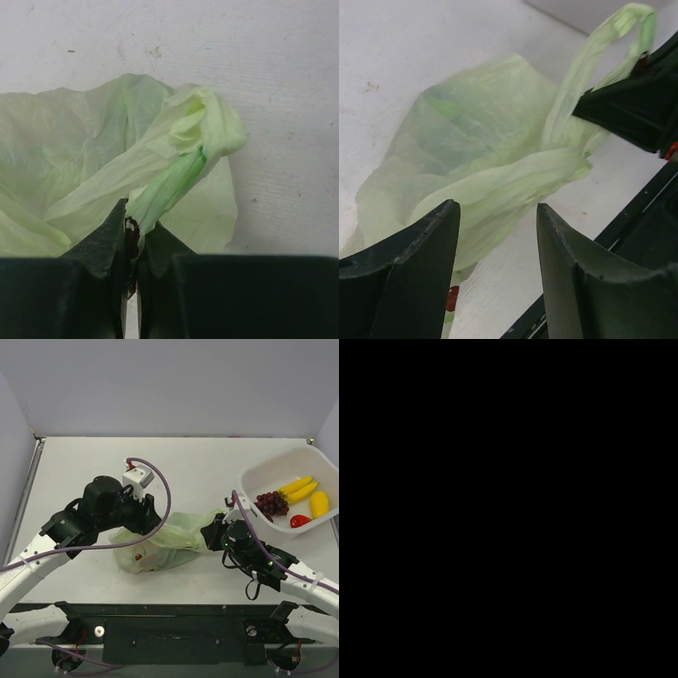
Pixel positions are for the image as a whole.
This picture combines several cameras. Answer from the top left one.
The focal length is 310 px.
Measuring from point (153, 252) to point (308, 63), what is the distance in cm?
28.7

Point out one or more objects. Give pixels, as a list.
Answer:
- plastic bag (39, 162)

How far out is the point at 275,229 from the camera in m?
0.28

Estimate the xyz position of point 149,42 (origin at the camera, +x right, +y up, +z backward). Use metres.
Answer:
(-0.025, 0.153, -0.366)

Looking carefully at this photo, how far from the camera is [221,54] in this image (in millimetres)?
334

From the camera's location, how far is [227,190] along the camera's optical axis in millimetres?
294

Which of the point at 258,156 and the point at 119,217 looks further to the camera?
the point at 258,156

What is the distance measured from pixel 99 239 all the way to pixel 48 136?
18.9 cm

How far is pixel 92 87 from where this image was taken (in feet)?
1.24

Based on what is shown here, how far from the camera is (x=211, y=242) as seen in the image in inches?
11.33

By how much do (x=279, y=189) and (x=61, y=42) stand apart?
338mm

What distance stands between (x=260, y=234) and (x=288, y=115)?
114mm

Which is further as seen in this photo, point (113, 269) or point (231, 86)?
point (231, 86)

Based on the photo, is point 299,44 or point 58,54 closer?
point 299,44

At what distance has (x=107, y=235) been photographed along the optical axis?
0.10 metres

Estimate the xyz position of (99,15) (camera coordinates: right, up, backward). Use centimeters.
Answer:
(-9.4, 20.6, -40.1)

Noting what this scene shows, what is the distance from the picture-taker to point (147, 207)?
0.10m

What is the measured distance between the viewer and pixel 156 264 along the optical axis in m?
0.07
